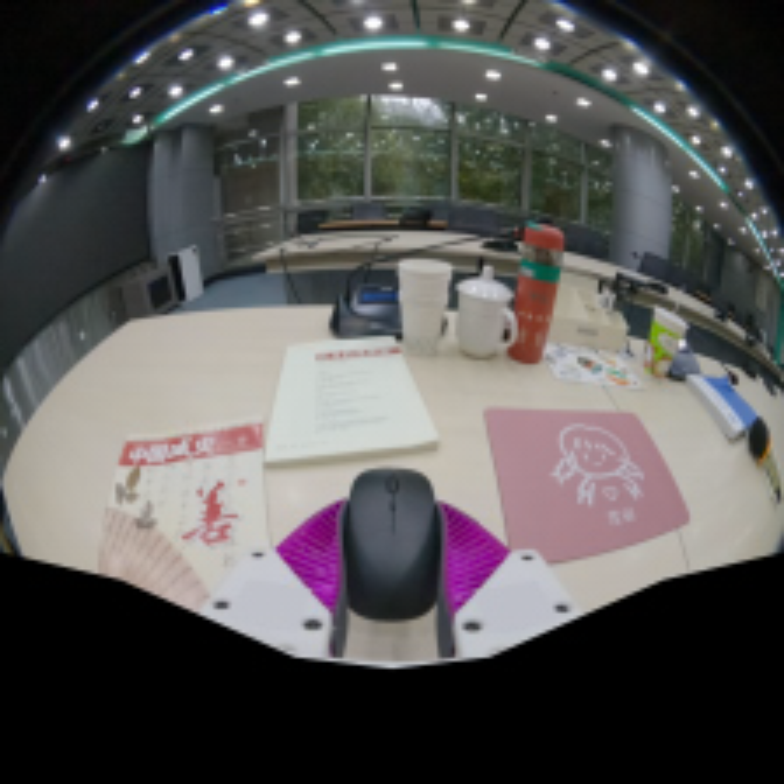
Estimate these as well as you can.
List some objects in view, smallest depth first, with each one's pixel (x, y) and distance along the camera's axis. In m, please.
- sticker sheet: [183, 509], 0.232 m
- pink mouse pad: [572, 484], 0.268 m
- red bottle: [544, 243], 0.366 m
- white paper booklet: [337, 397], 0.378 m
- white lidded mug: [484, 302], 0.418 m
- white paper cup: [421, 320], 0.445 m
- sticker sheet: [603, 369], 0.468 m
- beige tissue box: [579, 320], 0.513 m
- black electronic device: [414, 215], 2.359 m

